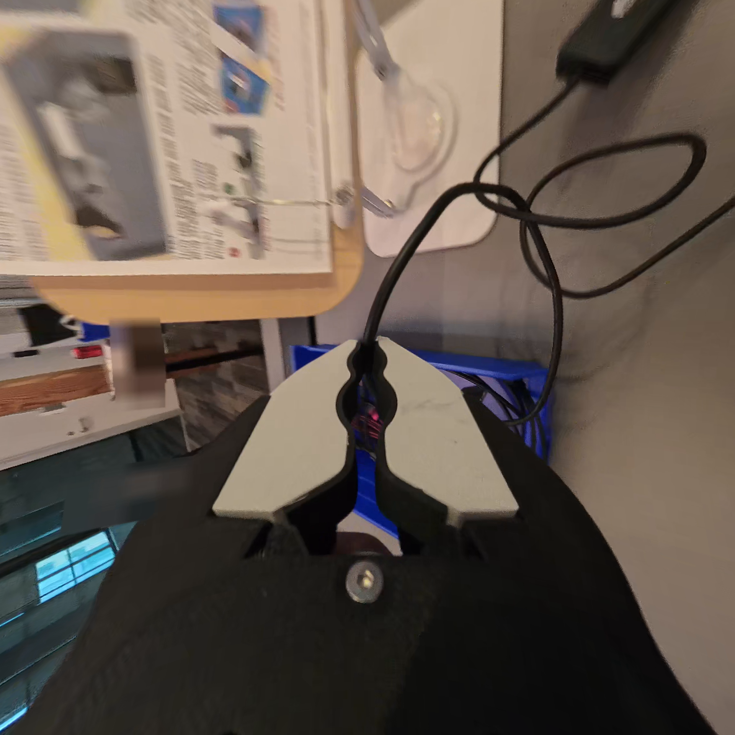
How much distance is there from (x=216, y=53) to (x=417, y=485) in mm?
267

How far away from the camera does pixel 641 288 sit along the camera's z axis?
24.6 centimetres

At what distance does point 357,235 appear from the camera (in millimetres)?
223

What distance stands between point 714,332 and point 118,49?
435mm

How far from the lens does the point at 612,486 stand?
290 millimetres

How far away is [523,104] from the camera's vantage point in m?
0.267

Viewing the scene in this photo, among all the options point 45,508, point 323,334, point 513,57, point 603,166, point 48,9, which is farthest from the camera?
point 45,508

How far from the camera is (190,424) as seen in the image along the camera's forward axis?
3.757 meters

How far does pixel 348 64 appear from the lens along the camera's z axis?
182 mm

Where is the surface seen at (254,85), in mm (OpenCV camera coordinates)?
(-71, -176, 192)

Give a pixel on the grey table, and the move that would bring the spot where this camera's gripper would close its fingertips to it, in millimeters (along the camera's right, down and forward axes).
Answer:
(636, 397), offset (230, 36, 121)

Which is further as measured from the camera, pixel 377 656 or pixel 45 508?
pixel 45 508

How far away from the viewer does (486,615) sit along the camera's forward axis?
0.045 meters

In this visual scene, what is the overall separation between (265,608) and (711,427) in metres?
0.340

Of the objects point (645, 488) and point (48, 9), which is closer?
point (48, 9)

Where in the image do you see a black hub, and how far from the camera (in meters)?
[596,51], 0.203 meters

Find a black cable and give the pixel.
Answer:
[401,254]

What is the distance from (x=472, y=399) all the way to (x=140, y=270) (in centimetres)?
23.6

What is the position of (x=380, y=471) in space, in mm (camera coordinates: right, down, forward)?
(3, 24, 71)

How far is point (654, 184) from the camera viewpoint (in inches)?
8.96
